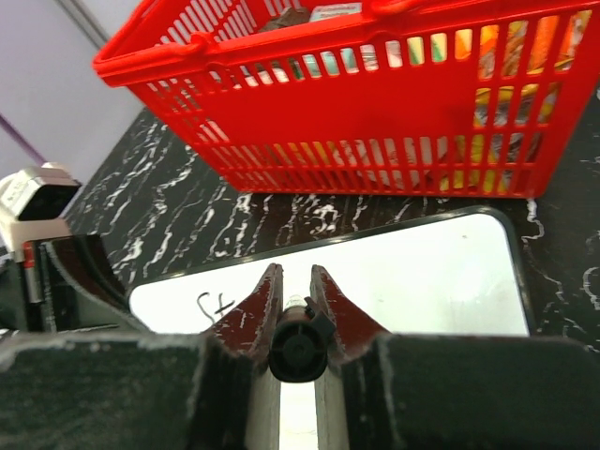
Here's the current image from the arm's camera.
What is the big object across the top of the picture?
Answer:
A plastic basket full of items
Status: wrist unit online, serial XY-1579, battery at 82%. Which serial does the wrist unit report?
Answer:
The wrist unit reports serial XY-1579.
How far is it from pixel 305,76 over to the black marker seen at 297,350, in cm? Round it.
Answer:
Around 27 centimetres.
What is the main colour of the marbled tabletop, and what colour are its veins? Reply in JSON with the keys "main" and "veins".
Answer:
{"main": "black", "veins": "white"}
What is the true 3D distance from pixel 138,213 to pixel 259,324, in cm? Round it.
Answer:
Around 58 centimetres.
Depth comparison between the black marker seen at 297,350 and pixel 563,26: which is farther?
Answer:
Pixel 563,26.
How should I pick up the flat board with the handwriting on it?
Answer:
By its edges, without smudging the writing
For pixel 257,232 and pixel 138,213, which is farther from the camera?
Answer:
Pixel 138,213.
